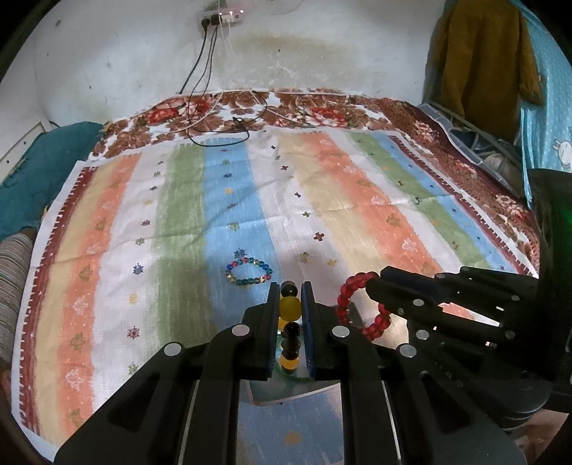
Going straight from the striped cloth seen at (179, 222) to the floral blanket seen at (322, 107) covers 74.6 cm.
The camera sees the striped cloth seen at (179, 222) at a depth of 39.0 cm.
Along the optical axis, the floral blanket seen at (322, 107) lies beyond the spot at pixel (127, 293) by 53.1 cm.
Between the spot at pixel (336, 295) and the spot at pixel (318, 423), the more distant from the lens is the spot at pixel (336, 295).
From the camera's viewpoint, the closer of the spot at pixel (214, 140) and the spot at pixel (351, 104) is the spot at pixel (214, 140).
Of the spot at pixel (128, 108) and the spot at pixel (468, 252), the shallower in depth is the spot at pixel (468, 252).
